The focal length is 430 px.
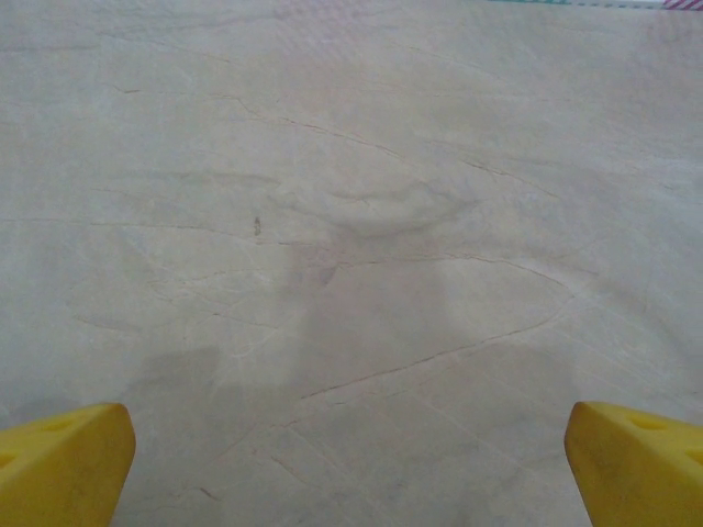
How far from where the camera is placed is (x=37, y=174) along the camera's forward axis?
0.209 metres

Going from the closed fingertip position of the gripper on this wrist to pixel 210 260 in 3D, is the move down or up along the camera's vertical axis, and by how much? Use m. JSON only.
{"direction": "up", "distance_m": 0.037}

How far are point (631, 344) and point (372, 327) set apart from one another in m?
0.100

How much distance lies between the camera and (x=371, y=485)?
132 mm

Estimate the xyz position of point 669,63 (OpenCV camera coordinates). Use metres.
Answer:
(0.229, -0.143, 0.302)

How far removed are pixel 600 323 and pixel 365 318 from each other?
94 mm

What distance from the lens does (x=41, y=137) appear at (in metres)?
0.226

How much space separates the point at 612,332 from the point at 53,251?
0.758 feet

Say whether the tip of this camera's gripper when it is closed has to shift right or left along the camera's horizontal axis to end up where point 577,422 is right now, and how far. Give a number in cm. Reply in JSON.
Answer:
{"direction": "right", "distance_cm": 4.8}

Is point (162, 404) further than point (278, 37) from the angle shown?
No

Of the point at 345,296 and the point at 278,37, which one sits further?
the point at 278,37

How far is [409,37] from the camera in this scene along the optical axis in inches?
12.15

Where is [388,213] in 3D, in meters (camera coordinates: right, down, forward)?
(0.020, -0.024, 0.202)

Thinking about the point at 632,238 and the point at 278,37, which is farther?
the point at 278,37

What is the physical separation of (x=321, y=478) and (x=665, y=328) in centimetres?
14.5

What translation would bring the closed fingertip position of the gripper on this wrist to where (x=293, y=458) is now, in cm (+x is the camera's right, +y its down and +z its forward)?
(-1.7, 2.6, 4.3)

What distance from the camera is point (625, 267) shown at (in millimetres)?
188

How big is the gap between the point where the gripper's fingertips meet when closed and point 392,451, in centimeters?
5.4

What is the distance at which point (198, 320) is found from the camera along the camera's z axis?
0.164 meters

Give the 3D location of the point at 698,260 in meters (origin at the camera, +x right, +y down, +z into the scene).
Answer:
(0.159, -0.002, 0.192)

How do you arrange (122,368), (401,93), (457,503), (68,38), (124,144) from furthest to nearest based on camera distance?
(68,38) → (401,93) → (124,144) → (122,368) → (457,503)

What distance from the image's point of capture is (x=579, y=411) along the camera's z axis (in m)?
0.091

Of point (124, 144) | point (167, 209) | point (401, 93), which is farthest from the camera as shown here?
point (401, 93)

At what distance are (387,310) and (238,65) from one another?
0.657 feet

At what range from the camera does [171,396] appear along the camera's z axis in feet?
0.479

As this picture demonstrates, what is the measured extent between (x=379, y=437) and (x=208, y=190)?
137 millimetres

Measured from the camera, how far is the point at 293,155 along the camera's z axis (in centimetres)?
22.4
